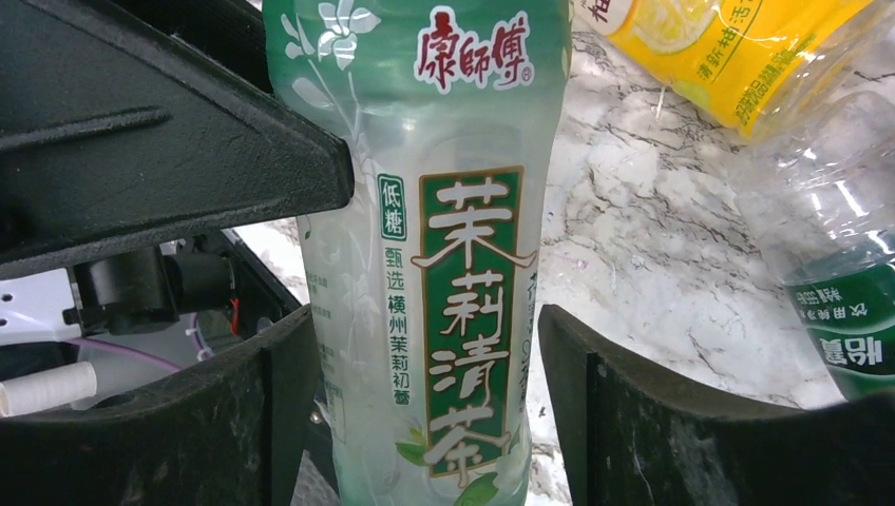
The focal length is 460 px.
<question>A list sorted from nearest to farthest from the camera puts the green tea label near x=468, y=260 before the marble near x=653, y=269. Is that order wrong or correct?</question>
<answer>Correct</answer>
<question>If the photo is flipped horizontally, on which side of the marble near x=653, y=269 would the green tea label near x=468, y=260 appear: left or right?</question>
<answer>Right</answer>
<question>If the arm swaps the places of the green tea label near x=468, y=260 and the marble near x=653, y=269, which way does the marble near x=653, y=269 travel in the image, left or right?</question>
<answer>Left</answer>
<question>If a function returns true when its first argument is farther from the camera, does `check(the green tea label near x=468, y=260, the marble near x=653, y=269)` return true?</question>
<answer>No</answer>
